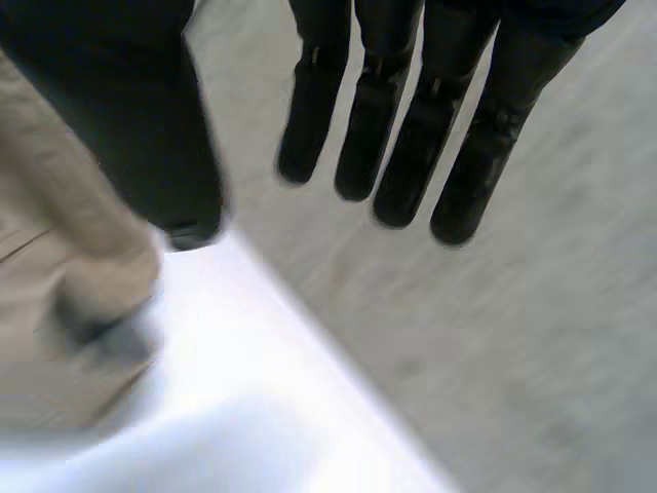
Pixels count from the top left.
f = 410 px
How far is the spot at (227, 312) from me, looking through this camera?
530 mm.
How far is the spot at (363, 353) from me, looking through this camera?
623 mm.
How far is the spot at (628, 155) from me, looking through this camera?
490 mm.
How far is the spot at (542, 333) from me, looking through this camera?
519 mm.
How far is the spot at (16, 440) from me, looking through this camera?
253 mm.
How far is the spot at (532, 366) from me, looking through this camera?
521 mm.
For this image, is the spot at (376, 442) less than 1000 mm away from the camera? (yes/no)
Yes.
